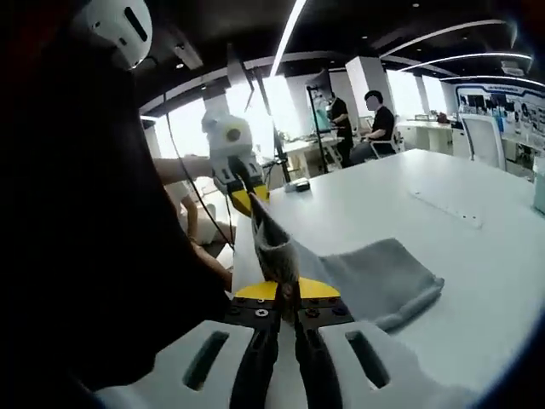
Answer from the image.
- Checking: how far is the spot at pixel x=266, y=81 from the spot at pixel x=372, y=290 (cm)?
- 506.0 cm
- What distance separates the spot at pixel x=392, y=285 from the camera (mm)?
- 235 mm
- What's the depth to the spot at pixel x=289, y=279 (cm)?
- 10.3 cm
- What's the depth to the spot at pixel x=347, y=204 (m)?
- 0.554 m
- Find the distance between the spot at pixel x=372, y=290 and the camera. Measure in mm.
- 240 mm
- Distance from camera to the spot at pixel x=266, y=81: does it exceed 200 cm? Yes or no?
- Yes
